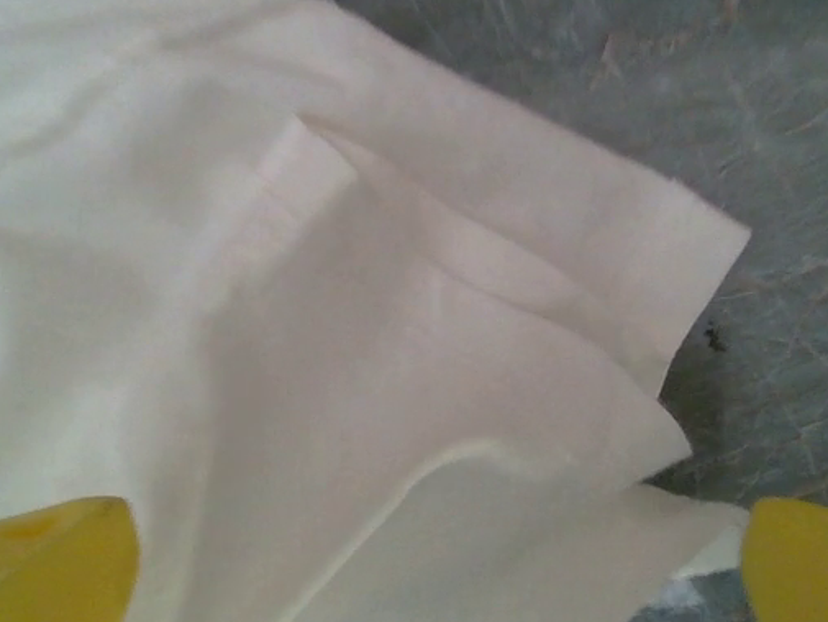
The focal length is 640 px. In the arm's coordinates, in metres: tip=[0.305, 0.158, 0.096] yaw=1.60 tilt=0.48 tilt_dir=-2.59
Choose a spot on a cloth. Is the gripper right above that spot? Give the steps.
Cloth: at (258, 279)
Going straight down, the gripper lands at: (503, 424)
Gap right in the picture ≈ -0.060 m
Gap up in the picture ≈ 0.035 m
Picture right, in the arm's axes = (cos(yaw), sin(yaw)) = (cos(1.60), sin(1.60)) = (-0.029, 1.000)
Picture up, in the arm's axes = (-sin(yaw), cos(yaw)) = (-1.000, -0.029)
Move = gap right · picture right + gap up · picture up = -0.060 · (-0.029, 1.000) + 0.035 · (-1.000, -0.029) = (-0.033, -0.061) m
Target = tip + move = (0.305, 0.158) + (-0.033, -0.061) = (0.272, 0.097) m
Distance to move = √((-0.033)² + (-0.061)²) = 0.069 m
Lined up (within 0.02 m)? 0.069 ≥ 0.02, so no
